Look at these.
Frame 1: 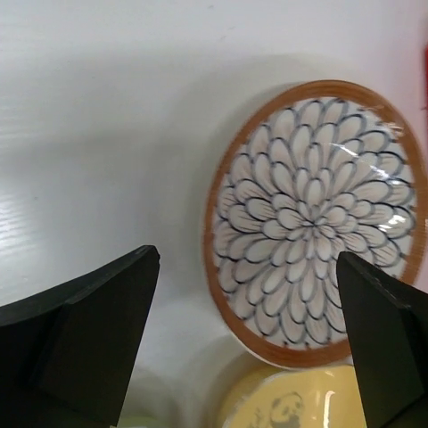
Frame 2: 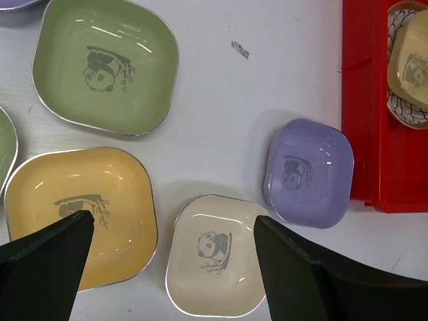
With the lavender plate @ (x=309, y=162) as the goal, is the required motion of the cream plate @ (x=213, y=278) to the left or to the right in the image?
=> right
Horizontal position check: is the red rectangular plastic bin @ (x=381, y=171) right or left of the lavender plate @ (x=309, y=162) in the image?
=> right
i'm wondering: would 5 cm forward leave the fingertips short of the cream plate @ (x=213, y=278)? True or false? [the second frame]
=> true
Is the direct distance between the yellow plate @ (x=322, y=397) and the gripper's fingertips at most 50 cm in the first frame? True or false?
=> true
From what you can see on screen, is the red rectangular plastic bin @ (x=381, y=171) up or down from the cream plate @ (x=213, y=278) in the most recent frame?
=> up
